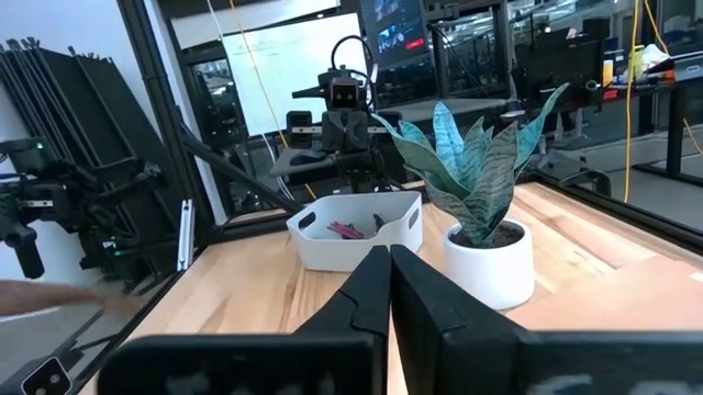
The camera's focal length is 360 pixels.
Query: What's the distance to the spot at pixel (13,81) from the camera position?
Result: 87.6 inches
Query: Please estimate how far the spot at pixel (476,280) lies from the spot at pixel (394,203).
Result: 9.5 inches
Query: Depth order question: does the spot at pixel (171,244) come after the spot at pixel (547,211) going away from the camera?
Result: yes
Query: Guess how far the spot at pixel (435,121) is from the lens.
Result: 17.3 inches
Query: How far into the scene is the spot at pixel (394,203), counting from the camera?
Result: 23.8 inches
